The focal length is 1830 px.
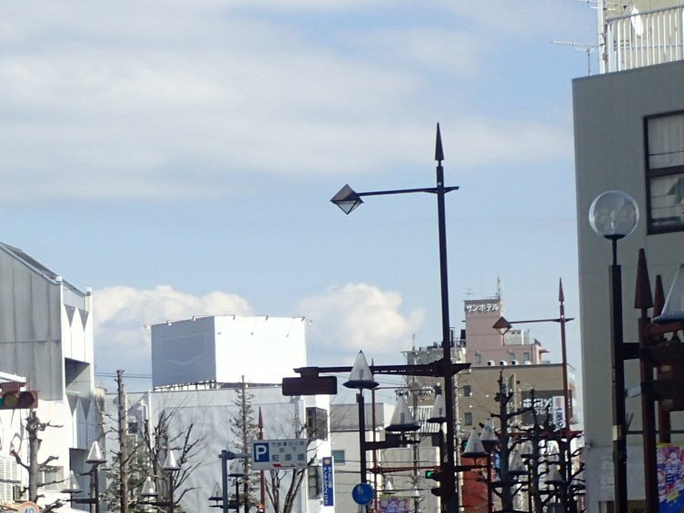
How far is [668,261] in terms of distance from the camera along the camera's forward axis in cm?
3666

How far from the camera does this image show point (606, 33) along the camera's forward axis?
129ft

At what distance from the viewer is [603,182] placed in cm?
3727

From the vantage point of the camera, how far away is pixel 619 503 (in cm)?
2224

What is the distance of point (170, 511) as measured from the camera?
7367 centimetres

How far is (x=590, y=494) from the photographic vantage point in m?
37.5

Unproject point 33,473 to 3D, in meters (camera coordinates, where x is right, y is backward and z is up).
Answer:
(-11.44, -67.06, -8.04)

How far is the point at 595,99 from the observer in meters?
37.6

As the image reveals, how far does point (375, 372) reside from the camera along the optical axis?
1446 inches

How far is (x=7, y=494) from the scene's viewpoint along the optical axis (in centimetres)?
7622

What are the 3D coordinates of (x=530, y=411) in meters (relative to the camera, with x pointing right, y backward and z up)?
(6.35, -62.87, -5.25)

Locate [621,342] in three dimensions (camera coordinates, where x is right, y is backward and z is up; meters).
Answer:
(3.19, -21.40, -0.99)

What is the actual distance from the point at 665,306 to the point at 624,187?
1491 cm
